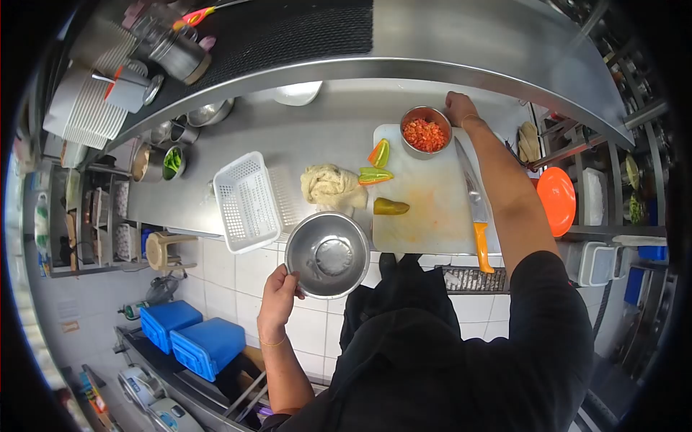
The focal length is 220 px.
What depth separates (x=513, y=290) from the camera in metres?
0.210

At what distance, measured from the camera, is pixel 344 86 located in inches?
23.37

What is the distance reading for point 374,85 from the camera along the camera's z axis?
57.4 cm

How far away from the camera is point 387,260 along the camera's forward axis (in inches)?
55.11

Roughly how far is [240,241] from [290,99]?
474 mm

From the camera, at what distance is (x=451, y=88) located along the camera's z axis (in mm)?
541

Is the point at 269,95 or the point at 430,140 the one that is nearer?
the point at 430,140

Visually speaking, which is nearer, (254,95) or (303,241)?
(303,241)

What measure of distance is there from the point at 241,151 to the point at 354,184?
1.436ft

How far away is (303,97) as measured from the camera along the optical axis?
24.04 inches

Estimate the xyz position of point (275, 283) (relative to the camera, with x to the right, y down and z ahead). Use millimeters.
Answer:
(-131, 124, 394)

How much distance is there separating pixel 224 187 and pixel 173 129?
0.449m

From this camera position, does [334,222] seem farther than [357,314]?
No

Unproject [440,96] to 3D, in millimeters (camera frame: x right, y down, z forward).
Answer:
(277, -354, 531)

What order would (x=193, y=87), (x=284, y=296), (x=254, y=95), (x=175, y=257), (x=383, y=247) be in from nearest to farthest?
1. (x=193, y=87)
2. (x=284, y=296)
3. (x=383, y=247)
4. (x=254, y=95)
5. (x=175, y=257)

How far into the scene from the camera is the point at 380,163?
1.821 ft

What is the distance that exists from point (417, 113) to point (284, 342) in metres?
0.625

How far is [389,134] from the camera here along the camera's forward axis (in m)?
0.557

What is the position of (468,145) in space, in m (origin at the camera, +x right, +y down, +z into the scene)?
(0.336, -0.198, 0.514)

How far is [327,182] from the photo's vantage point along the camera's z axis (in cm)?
55.3

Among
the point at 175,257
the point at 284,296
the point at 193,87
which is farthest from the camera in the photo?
the point at 175,257

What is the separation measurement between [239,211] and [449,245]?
24.98 inches

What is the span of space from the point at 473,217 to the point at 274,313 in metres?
0.511
